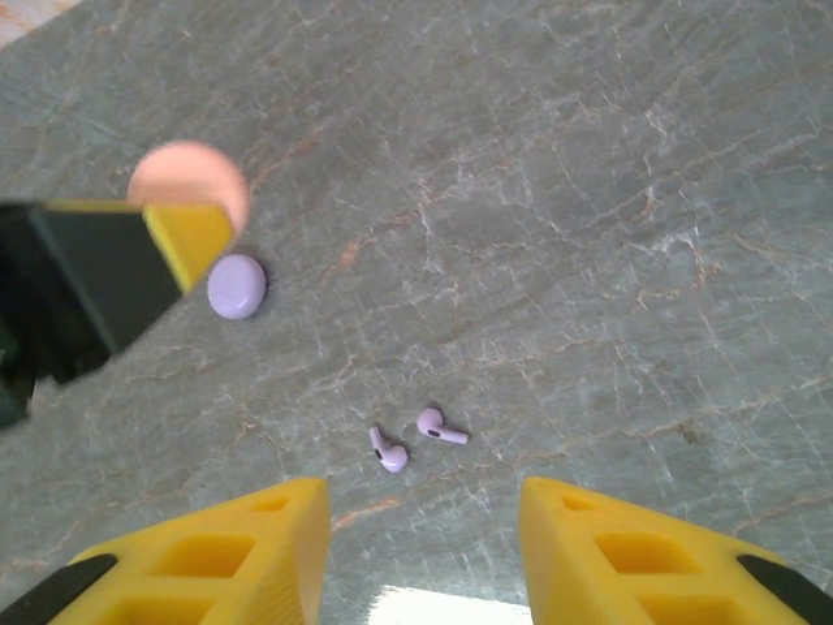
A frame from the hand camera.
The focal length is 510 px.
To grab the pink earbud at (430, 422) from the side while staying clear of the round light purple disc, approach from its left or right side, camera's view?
right
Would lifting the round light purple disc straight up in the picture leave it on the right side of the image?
no
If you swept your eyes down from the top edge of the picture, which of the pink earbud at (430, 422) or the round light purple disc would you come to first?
the round light purple disc
